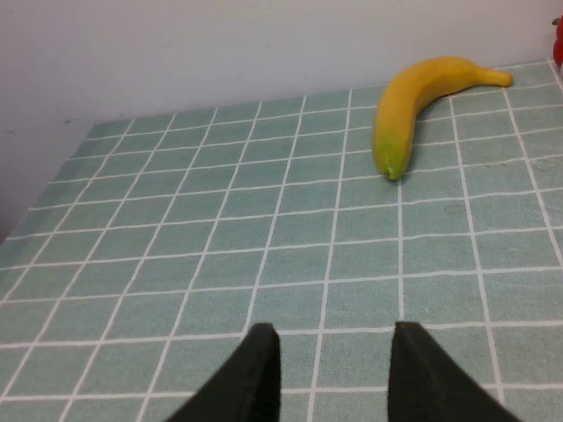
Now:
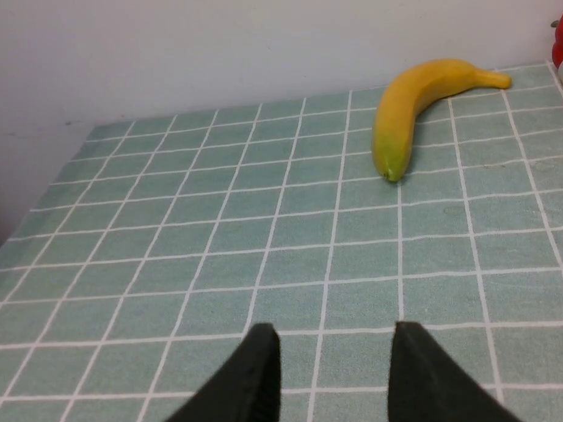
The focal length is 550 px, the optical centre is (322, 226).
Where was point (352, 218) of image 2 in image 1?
[352, 217]
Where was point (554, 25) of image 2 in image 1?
[555, 23]
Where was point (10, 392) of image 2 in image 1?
[8, 392]
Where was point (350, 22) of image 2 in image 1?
[351, 20]
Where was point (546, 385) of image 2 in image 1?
[548, 385]
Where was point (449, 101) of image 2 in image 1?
[449, 99]
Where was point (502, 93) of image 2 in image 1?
[503, 91]
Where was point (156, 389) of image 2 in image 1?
[155, 389]
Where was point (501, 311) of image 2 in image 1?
[501, 311]
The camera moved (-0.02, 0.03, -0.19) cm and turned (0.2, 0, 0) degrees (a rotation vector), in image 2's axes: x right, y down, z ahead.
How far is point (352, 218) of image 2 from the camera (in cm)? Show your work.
Match in image 1: (352, 217)
Lens distortion: small
With the camera's turn undone = (352, 217) rotated by (-0.2, 0, 0) degrees = (352, 219)
Shift in y = 219 − 218 = 1 px, too small to triangulate
Depth by eye ≈ 40.1 cm
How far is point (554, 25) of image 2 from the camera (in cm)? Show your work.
Match in image 1: (555, 23)
Lens distortion: small
With the camera's turn undone = (555, 23) rotated by (-0.2, 0, 0) degrees = (555, 25)
Shift in x = 555 − 554 = 1 px, too small to triangulate
Depth by eye ≈ 50.8 cm
